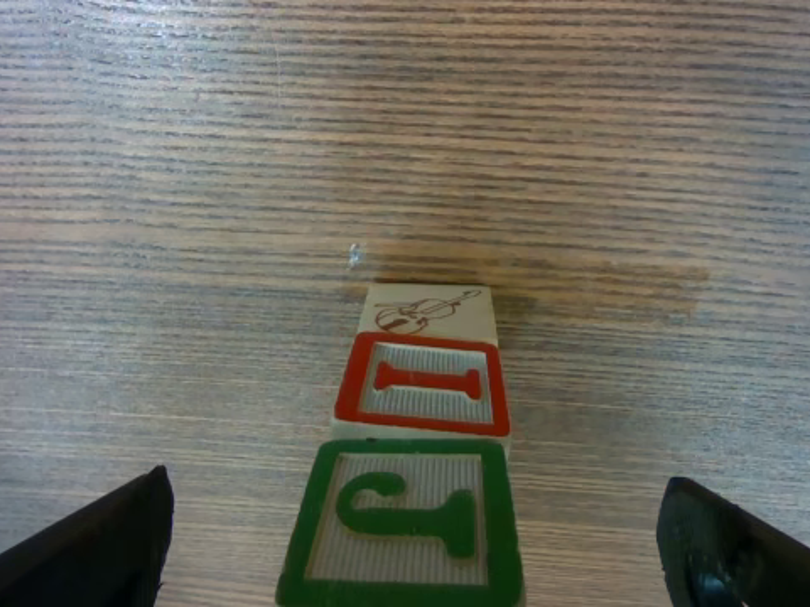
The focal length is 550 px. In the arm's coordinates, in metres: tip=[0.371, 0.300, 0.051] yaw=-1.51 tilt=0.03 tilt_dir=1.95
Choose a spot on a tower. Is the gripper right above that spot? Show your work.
Tower: at (415, 442)
Where the gripper would land: (423, 335)
Error right in the image ≈ 0.000 m
Error up in the image ≈ 0.015 m (measured in the arm's xy plane; from this camera angle, the point appears below the landing spot)
Image right, in the arm's axes = (cos(yaw), sin(yaw)) = (cos(-1.51), sin(-1.51)) = (0.061, -0.998)
Image up, in the arm's axes = (-sin(yaw), cos(yaw)) = (0.998, 0.061)
Move = error right × image right + error up × image up = 0.000 × (0.061, -0.998) + 0.015 × (0.998, 0.061) = (0.015, 0.001) m
Goal = tip + move = (0.371, 0.300) + (0.015, 0.001) = (0.386, 0.301) m
Length of the move = √(0.015² + 0.001²) = 0.015 m
Lined up (within 0.02 m)? 0.015 < 0.02, so yes
